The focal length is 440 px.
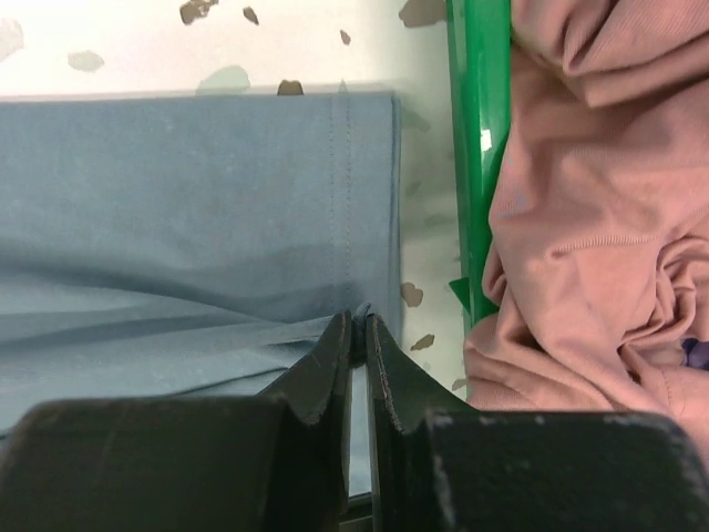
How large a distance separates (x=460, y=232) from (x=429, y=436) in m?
0.183

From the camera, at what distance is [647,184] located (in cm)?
10.8

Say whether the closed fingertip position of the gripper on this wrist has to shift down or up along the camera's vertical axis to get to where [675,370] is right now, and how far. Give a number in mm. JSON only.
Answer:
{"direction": "down", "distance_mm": 24}

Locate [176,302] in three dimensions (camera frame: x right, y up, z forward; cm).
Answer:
(-8.1, -1.3, 18.9)

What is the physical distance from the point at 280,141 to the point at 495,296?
0.338 feet

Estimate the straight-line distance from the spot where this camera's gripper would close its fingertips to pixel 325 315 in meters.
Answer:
0.061

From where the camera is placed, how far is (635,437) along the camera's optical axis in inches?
1.26

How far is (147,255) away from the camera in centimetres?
17.9

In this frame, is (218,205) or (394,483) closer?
(394,483)

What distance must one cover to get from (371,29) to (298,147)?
0.172ft

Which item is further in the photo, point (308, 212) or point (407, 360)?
point (308, 212)

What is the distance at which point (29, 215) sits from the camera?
16.2 cm

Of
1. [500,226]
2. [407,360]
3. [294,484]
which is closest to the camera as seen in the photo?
[294,484]

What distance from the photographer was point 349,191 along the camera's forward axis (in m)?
0.186

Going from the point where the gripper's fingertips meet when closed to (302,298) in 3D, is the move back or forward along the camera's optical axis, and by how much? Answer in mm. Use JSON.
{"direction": "forward", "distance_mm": 53}

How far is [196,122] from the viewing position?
0.544ft

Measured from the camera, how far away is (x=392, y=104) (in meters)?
0.176

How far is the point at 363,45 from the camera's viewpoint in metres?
0.166

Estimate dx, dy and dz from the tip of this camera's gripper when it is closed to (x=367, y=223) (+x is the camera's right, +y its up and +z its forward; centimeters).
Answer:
(0.3, 4.0, 4.3)

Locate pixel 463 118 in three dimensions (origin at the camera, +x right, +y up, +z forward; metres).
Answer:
(0.030, 0.047, 0.132)

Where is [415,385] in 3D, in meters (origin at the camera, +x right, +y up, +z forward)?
(0.010, -0.022, 0.085)

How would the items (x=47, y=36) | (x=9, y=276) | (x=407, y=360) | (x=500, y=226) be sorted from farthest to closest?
(x=9, y=276)
(x=47, y=36)
(x=500, y=226)
(x=407, y=360)

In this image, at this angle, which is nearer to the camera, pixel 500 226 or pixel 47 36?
pixel 500 226

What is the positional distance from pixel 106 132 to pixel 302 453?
16.1 cm

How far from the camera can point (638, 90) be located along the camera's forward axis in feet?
0.351

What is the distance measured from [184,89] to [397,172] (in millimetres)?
89

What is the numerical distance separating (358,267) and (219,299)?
6.4cm
